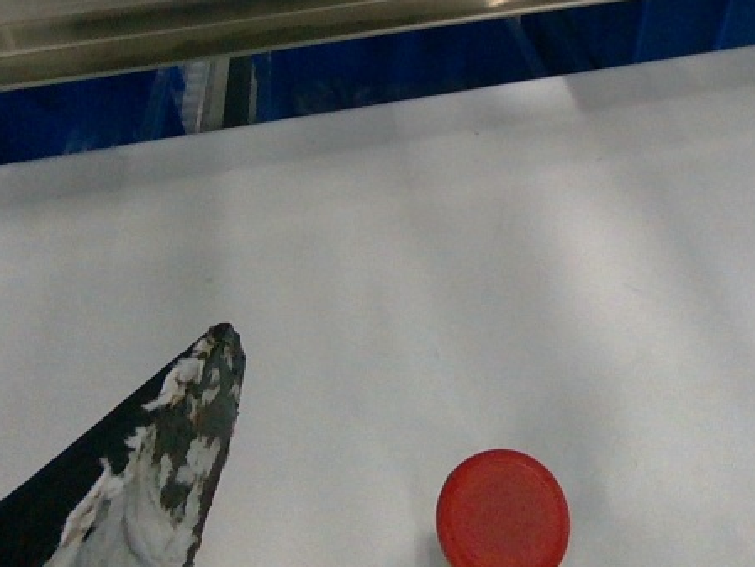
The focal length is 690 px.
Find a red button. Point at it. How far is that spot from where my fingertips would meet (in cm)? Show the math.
Where the fingertips would meet: pixel (530, 344), depth ≈ 10.0 cm
Red button: pixel (500, 512), depth ≈ 18.7 cm
Ahead = object depth - fingertip depth = 18.7 - 10.0 = 8.7 cm
Right of the fingertips ≈ -0.1 cm
Down from the fingertips ≈ 6.6 cm
Total distance = sqrt(ahead^2 + right^2 + down^2) = sqrt(8.7^2 + (-0.1)^2 + 6.6^2) = 10.9 cm
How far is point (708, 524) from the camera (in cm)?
25.7
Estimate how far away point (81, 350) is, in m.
0.30
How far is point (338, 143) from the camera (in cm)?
38.0
